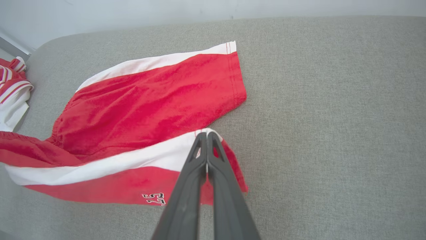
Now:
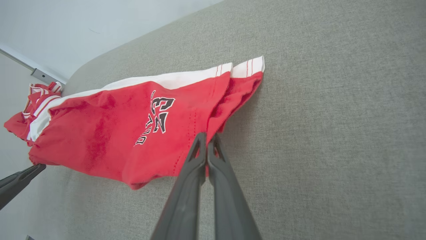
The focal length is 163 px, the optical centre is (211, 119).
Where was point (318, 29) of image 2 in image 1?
[284, 93]
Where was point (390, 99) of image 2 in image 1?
[314, 162]
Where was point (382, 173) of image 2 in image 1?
[299, 208]
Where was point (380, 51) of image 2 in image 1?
[318, 125]
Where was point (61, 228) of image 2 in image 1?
[41, 222]
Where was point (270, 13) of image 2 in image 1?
[253, 63]
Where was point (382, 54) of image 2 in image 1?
[319, 128]
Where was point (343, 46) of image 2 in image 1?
[297, 115]
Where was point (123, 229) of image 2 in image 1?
[113, 229]
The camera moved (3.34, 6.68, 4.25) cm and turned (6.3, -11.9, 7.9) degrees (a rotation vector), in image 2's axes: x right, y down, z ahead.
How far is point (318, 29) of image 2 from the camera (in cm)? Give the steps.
In image 1: (284, 93)
Lens distortion: small
Corrected for the turn = (284, 93) rotated by (-6.3, 11.9, -7.9) degrees = (324, 96)
Disparity in y = 96 - 29 = 67 px
Pixels from centre = 96 - 119 = -23 px
Depth = (focal length * move down - pixels from centre * move ahead) / disparity = (163 * 6.68 - (-23) * 4.25) / 67 = (1088.84 - (-97.75)) / 67 = 1186.59 / 67 = 17.7 cm
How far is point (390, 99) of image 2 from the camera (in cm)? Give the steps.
In image 1: (314, 162)
Lens distortion: too large to triangulate
Depth ~ 11.8 cm
